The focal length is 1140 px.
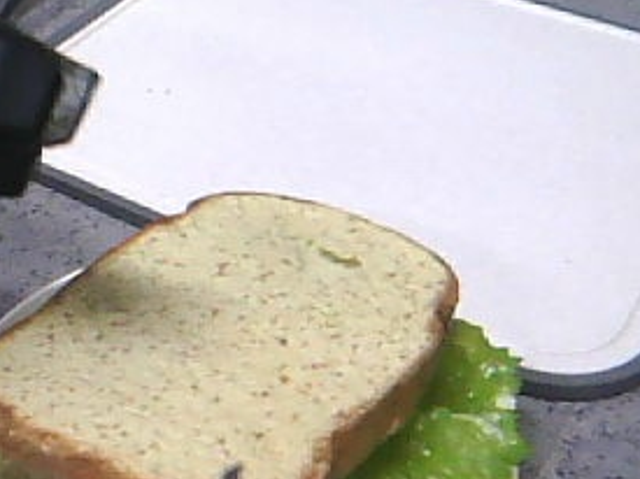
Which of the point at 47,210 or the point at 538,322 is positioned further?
the point at 47,210

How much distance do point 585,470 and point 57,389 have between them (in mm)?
180

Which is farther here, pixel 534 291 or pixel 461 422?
pixel 534 291

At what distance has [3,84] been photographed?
0.273m

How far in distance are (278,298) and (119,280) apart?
0.165ft

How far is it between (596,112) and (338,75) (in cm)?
11.7

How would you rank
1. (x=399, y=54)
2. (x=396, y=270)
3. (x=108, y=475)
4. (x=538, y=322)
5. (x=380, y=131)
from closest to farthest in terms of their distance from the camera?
(x=108, y=475) < (x=396, y=270) < (x=538, y=322) < (x=380, y=131) < (x=399, y=54)

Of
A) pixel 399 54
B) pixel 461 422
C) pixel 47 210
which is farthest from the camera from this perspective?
pixel 399 54

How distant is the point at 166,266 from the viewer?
36.2 cm

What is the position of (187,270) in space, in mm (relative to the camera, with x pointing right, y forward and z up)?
(-42, 360, -10)

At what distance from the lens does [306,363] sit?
1.063 feet

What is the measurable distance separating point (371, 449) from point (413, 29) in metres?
0.312

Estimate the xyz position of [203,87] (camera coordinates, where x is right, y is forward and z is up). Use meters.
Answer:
(-0.054, 0.534, 0.071)

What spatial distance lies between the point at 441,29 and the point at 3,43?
1.122 feet

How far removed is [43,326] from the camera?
333 mm

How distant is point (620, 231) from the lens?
47.2 cm

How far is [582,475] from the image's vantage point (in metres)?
0.385

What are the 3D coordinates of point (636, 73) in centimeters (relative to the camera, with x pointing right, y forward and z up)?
(14.6, 56.1, 7.7)

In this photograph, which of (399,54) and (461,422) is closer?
(461,422)

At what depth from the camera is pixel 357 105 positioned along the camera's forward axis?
52.9cm

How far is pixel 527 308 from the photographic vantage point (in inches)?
17.11

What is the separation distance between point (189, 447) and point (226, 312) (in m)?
0.059

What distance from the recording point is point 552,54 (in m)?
0.570
